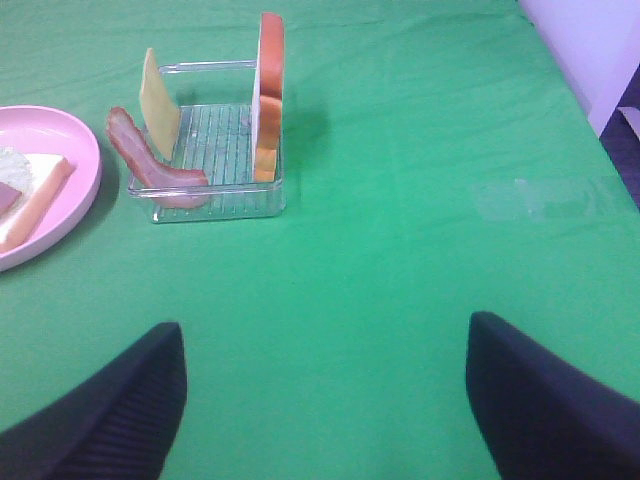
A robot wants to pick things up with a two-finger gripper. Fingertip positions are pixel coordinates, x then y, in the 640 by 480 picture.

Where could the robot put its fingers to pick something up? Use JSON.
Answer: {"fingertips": [[131, 100], [176, 99]]}

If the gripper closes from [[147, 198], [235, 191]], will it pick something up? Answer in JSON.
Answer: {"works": false, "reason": "finger_hits_object"}

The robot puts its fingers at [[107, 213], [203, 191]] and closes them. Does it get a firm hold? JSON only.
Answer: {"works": false, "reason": "slips"}

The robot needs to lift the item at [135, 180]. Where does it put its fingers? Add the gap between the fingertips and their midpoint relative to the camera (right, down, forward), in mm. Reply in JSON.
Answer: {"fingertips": [[206, 221], [209, 168]], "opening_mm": 69, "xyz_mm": [-106, -27, 472]}

